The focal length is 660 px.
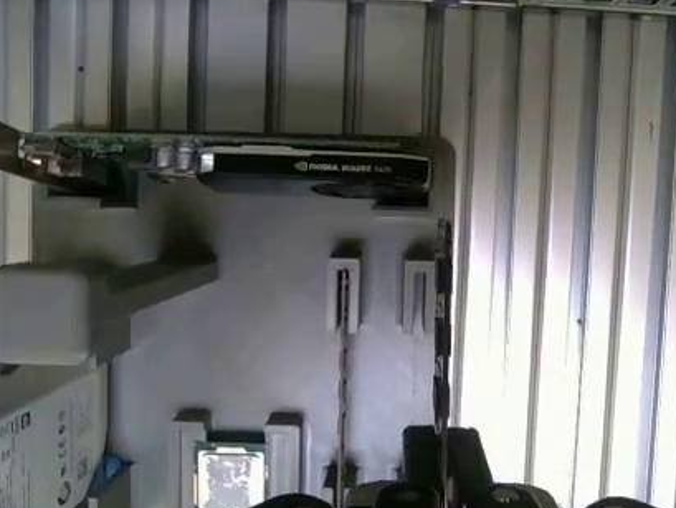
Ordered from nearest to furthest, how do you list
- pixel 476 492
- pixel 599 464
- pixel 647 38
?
pixel 476 492 < pixel 647 38 < pixel 599 464

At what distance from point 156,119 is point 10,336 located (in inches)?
6.39

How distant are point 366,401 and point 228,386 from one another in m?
0.07

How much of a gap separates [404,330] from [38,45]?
0.23 m

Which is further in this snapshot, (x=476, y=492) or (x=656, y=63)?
(x=656, y=63)

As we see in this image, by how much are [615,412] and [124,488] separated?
25.3cm

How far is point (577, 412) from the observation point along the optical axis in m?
0.33

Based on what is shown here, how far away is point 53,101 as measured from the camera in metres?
0.34

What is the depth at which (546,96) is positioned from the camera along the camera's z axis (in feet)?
1.03

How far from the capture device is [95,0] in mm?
330

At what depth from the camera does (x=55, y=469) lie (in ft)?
0.96

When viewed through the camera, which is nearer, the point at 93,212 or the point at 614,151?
the point at 614,151

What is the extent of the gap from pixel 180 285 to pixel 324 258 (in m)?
0.07

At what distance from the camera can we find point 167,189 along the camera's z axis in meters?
0.33

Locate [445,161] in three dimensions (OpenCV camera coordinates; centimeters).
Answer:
(5.3, -4.6, 31.9)

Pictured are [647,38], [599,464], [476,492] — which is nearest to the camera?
[476,492]

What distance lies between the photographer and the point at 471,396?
0.33m

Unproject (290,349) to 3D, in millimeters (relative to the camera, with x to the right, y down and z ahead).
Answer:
(-23, 48, 332)

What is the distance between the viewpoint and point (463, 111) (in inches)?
12.51

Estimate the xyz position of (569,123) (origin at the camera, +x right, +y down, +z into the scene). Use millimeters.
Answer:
(115, -65, 314)

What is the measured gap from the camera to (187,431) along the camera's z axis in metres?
0.33

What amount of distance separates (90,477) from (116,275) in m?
0.13
